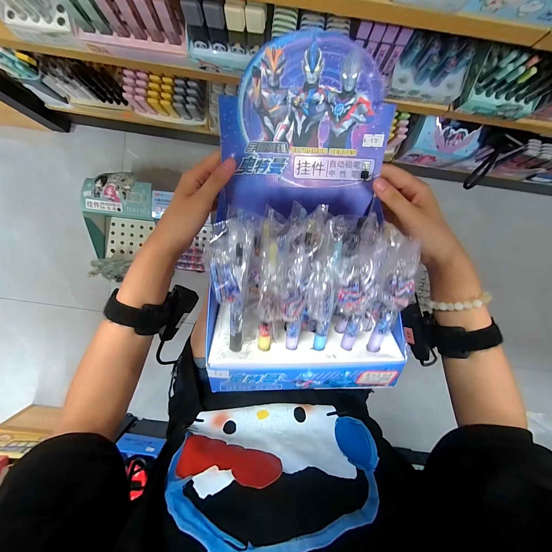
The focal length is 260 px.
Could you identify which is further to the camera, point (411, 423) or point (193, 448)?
point (411, 423)

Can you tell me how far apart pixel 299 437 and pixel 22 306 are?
969 millimetres

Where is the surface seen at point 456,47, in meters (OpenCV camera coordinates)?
(0.285, -0.360, 0.415)

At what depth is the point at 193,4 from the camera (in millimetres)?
368

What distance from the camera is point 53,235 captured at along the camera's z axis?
805 mm

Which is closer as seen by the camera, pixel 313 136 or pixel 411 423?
pixel 313 136

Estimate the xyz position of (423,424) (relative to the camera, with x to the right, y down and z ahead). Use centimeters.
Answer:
(47.7, 47.8, 85.0)

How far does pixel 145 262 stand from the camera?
275mm

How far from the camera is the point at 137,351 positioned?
294 millimetres

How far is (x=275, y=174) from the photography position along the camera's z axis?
30.3cm

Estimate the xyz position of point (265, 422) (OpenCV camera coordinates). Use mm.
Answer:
(-12, 165, 297)

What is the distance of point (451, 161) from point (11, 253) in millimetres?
1265

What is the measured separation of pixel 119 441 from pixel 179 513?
0.674 metres

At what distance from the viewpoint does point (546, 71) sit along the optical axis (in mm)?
413

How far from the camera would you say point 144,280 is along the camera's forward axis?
0.917 feet

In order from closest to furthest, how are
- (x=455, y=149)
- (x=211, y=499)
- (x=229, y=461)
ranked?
(x=211, y=499)
(x=229, y=461)
(x=455, y=149)

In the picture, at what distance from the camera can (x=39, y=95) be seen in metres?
0.611

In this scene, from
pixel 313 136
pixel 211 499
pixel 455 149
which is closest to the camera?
pixel 211 499

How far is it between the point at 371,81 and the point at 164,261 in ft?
0.916

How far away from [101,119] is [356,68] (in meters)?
0.749

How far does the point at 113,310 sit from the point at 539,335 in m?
1.416

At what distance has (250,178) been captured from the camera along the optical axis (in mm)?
303

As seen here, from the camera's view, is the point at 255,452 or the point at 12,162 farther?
the point at 12,162
